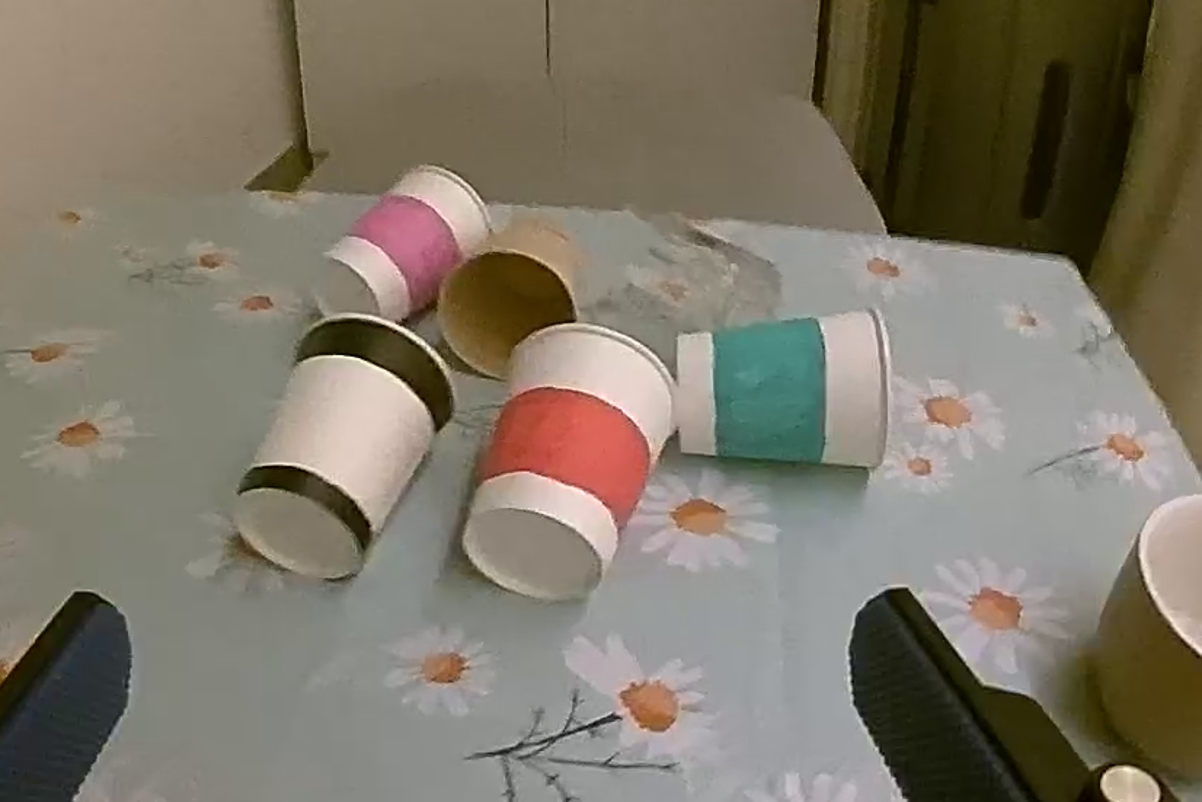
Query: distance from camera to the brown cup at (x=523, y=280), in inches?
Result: Approximately 17.4 inches.
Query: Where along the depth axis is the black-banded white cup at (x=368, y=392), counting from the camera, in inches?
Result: Approximately 13.7 inches.
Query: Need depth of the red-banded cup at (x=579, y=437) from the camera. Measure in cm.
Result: Approximately 32.2 centimetres.
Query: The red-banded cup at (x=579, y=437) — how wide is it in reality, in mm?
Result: Approximately 60 millimetres.
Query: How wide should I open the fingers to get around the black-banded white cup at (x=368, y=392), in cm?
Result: Approximately 5.8 centimetres.
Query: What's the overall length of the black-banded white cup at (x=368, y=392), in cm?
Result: Approximately 10.9 centimetres.
